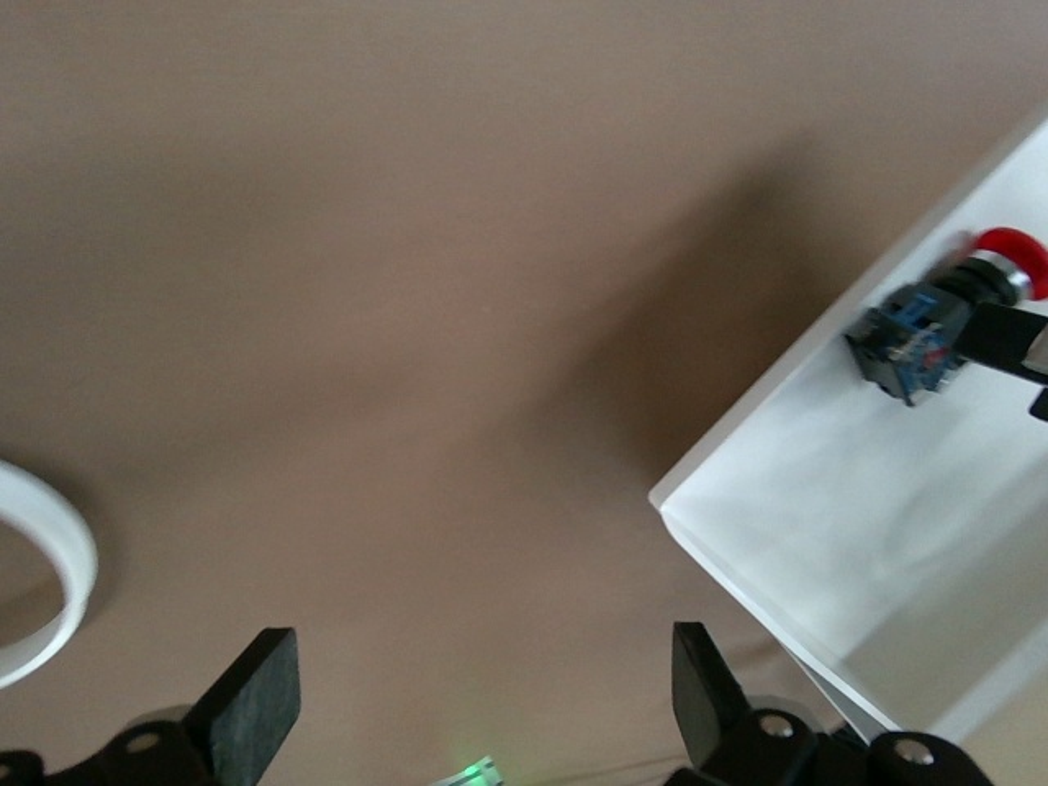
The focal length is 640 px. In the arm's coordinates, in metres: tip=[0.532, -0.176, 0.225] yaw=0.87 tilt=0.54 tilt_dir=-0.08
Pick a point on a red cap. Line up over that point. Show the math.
Red cap: pixel (1006, 241)
Where the gripper would land: (371, 318)
Offset right in the picture ≈ 0.258 m
Offset up in the picture ≈ 0.055 m
Picture right, in the arm's axes = (cos(yaw), sin(yaw)) = (cos(0.87), sin(0.87)) = (0.645, 0.764)
Picture up, in the arm's axes = (-sin(yaw), cos(yaw)) = (-0.764, 0.645)
Move = offset right × picture right + offset up × picture up = 0.258 × (0.645, 0.764) + 0.055 × (-0.764, 0.645) = (0.124, 0.233) m
Goal = tip + move = (0.532, -0.176) + (0.124, 0.233) = (0.656, 0.057) m
Distance to move = √(0.124² + 0.233²) = 0.264 m
Already lined up (within 0.02 m)? 0.264 ≥ 0.02, so no
